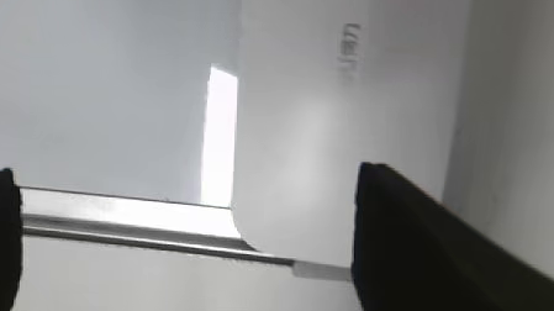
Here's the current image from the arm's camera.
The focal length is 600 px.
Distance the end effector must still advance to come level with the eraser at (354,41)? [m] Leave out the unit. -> 0.064
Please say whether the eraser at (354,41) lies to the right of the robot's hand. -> Yep.
